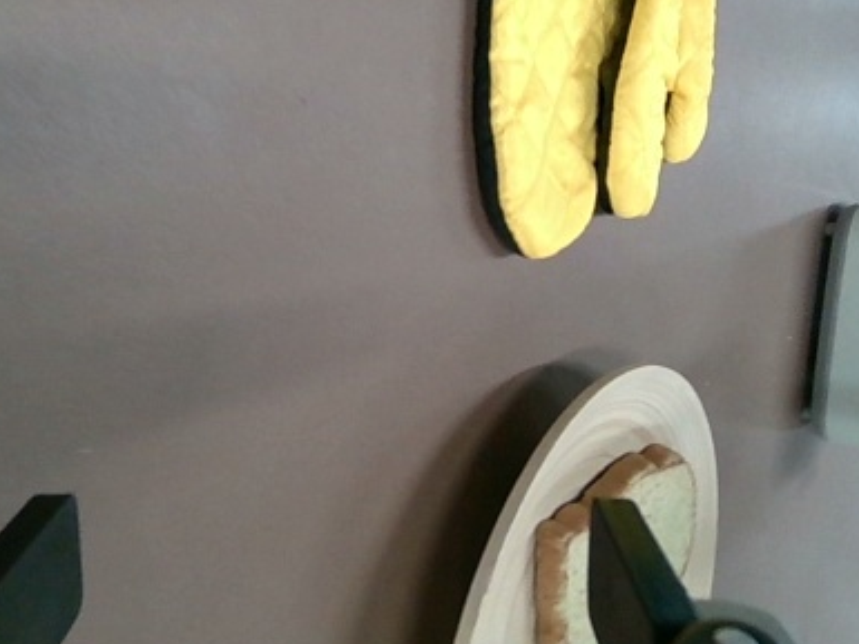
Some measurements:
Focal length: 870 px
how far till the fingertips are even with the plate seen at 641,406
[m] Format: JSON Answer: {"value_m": 0.314}
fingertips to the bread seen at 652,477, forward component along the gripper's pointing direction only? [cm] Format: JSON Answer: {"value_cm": 31.4}
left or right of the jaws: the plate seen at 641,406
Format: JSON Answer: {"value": "right"}
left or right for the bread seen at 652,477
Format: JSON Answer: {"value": "right"}
